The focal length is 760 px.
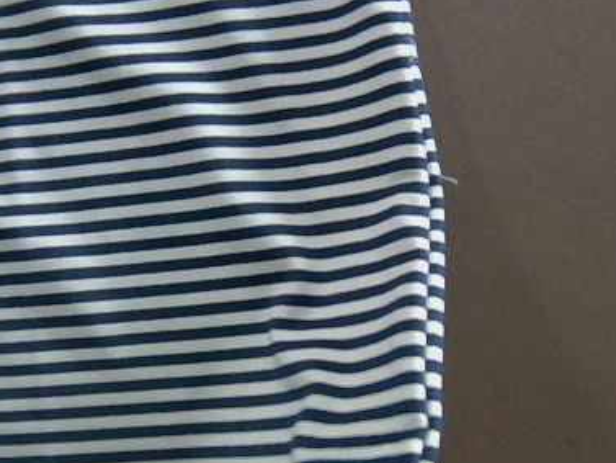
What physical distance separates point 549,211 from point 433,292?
1.45 inches

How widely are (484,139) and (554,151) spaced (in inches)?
0.70

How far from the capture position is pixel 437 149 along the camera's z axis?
7.82 inches

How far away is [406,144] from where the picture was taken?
196 millimetres

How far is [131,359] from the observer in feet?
0.642

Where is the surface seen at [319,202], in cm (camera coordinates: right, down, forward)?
(0.3, -0.8, 19.9)

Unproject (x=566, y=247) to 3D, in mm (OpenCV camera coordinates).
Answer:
(66, 4, 193)

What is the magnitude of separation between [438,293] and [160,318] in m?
0.072

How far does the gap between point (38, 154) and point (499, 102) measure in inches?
4.90

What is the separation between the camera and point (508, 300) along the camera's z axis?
0.193 m

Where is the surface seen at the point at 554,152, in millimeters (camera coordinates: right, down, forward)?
(63, -20, 195)

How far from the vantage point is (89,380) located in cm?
19.5

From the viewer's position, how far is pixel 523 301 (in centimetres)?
19.2

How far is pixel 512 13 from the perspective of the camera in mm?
200

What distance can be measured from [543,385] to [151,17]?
5.64 inches

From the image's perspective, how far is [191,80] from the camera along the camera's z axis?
0.206m

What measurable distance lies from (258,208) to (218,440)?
6.1 centimetres

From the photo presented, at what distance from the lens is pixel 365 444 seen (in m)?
0.177
